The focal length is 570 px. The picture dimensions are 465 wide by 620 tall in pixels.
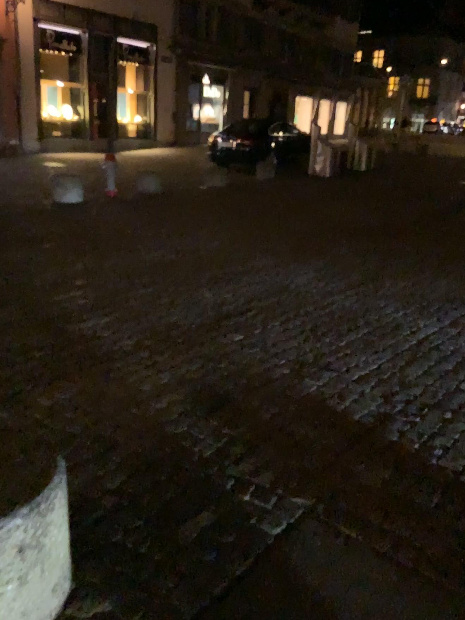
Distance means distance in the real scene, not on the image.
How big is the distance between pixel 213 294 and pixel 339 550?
2.72m

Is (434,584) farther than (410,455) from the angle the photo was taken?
No

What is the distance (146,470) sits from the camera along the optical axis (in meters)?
2.24

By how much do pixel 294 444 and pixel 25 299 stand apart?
251 cm

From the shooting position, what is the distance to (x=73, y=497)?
2.07 meters

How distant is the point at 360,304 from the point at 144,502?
270 cm

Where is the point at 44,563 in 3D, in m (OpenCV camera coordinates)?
(-0.50, 0.68, 1.53)

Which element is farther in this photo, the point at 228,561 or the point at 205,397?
the point at 205,397

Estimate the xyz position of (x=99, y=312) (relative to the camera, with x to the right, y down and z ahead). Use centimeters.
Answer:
(-92, 2, 394)

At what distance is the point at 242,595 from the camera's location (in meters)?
1.71

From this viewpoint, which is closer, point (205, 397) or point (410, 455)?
point (410, 455)

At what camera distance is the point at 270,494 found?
215 centimetres

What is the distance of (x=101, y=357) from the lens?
324 centimetres

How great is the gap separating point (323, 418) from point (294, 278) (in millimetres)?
2343

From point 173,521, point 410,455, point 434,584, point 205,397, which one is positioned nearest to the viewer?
point 434,584

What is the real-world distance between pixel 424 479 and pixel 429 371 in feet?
3.55

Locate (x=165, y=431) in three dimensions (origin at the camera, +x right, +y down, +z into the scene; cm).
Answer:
(-30, 54, 253)

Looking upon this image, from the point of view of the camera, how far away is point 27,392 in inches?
109

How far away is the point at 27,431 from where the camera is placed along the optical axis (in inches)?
76.5

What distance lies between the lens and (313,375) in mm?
3129

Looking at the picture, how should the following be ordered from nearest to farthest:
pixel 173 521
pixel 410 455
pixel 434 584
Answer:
1. pixel 434 584
2. pixel 173 521
3. pixel 410 455

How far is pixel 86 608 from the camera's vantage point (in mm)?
1629

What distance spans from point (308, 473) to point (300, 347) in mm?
1300
